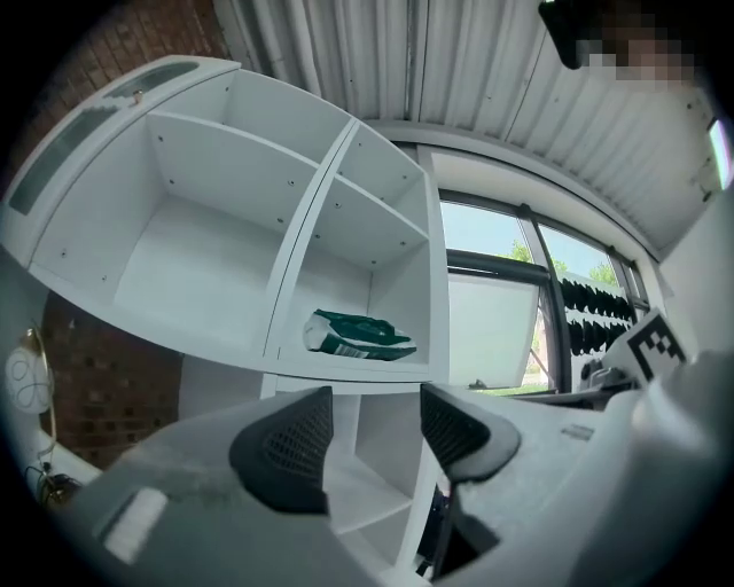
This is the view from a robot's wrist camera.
Tell me how far into the scene pixel (458, 338) sits, measured from the camera.
1000 millimeters.

In the actual world, pixel (353, 274) is how far from pixel (384, 228)?
191 millimeters.

Is pixel (268, 190) more in the foreground than pixel (439, 233)?
Yes.

farther from camera: pixel (353, 274) than pixel (452, 219)?
No.

Which is closer to where the photo was taken from, pixel (279, 167) or pixel (384, 228)?
Pixel (279, 167).

How distant is pixel (452, 219) from pixel (458, 338)?
855 millimeters.

Distance, pixel (279, 167) to pixel (439, 233)?
628 millimeters.

